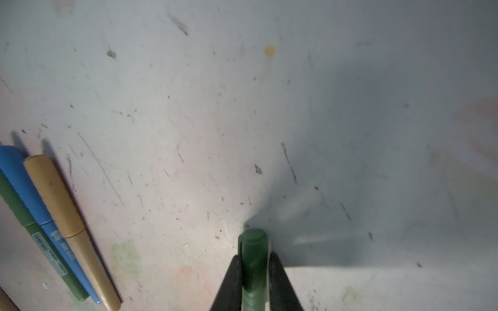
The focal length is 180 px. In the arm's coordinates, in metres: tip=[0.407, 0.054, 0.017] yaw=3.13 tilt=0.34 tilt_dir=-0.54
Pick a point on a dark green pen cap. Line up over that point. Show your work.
Dark green pen cap: pixel (253, 249)
Where the gripper would land: (252, 261)
Gap right in the image ≈ 0.002 m
Gap up in the image ≈ 0.014 m
Image right, in the arm's axes = (cos(yaw), sin(yaw)) = (cos(3.13), sin(3.13)) = (-1.000, 0.012)
Image up, in the arm's axes = (-sin(yaw), cos(yaw)) = (-0.012, -1.000)
Move = gap right × image right + gap up × image up = 0.002 × (-1.000, 0.012) + 0.014 × (-0.012, -1.000) = (-0.002, -0.014) m
Goal = tip + move = (0.407, 0.054) + (-0.002, -0.014) = (0.405, 0.040) m
Length of the move = √((-0.002)² + (-0.014)²) = 0.014 m
Already lined up (within 0.02 m)? 0.014 < 0.02, so yes
